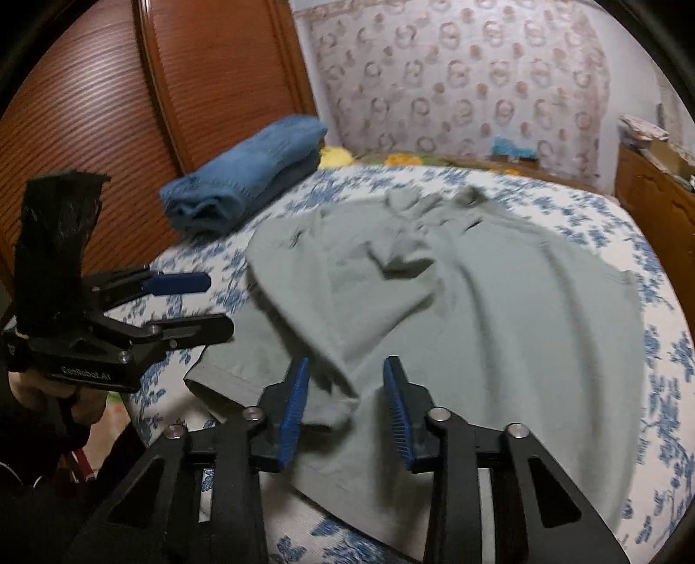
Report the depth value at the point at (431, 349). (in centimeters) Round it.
16 centimeters

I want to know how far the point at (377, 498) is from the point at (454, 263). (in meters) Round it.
0.17 meters

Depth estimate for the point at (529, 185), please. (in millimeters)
298 millimeters

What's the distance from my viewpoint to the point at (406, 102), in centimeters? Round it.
156 centimeters

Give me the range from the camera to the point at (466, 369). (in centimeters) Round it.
14 centimeters

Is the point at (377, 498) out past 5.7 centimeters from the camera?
Yes

